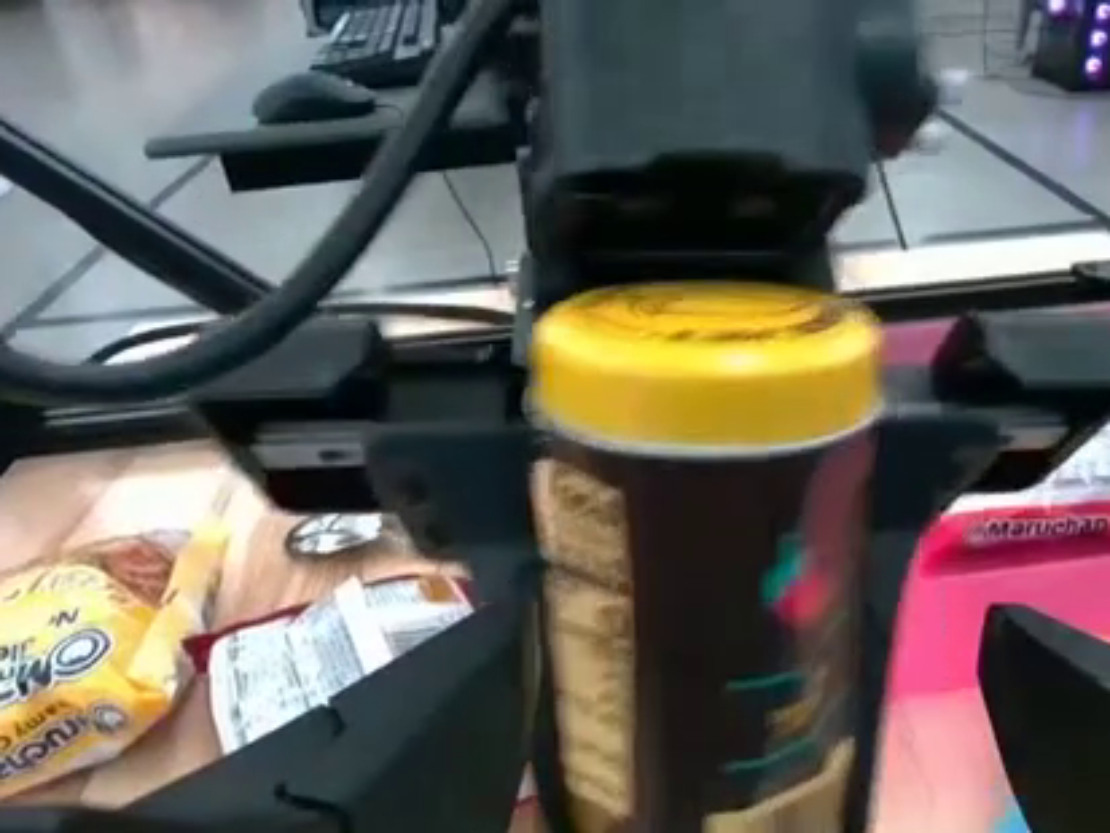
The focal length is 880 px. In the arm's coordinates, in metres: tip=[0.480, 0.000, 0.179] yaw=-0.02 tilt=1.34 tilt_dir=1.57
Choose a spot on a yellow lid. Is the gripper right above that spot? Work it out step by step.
Yellow lid: pixel (708, 372)
Spot straight below the gripper: (771, 821)
Gap right in the image ≈ -0.005 m
Gap up in the image ≈ 0.015 m
Image right, in the arm's axes = (cos(yaw), sin(yaw)) = (cos(-0.02), sin(-0.02)) = (1.000, -0.020)
Image up, in the arm's axes = (-sin(yaw), cos(yaw)) = (0.020, 1.000)
Move = gap right × image right + gap up × image up = -0.005 × (1.000, -0.020) + 0.015 × (0.020, 1.000) = (-0.005, 0.015) m
New position = tip + move = (0.480, 0.000) + (-0.005, 0.015) = (0.475, 0.015) m
Distance to move = √((-0.005)² + 0.015²) = 0.016 m
Lined up (within 0.02 m)? 0.016 < 0.02, so yes
